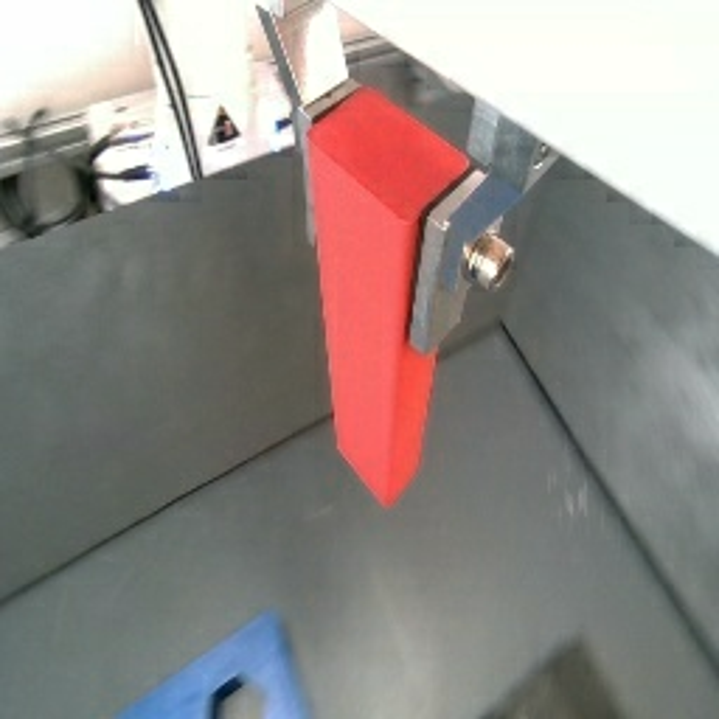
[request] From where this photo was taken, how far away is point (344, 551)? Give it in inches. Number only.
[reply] 16.5
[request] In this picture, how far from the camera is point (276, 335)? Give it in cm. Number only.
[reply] 43.7
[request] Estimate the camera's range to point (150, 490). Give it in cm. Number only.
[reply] 41.3
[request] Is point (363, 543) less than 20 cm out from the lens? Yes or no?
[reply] no
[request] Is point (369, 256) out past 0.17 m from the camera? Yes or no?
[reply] no
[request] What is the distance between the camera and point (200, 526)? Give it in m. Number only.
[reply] 0.421
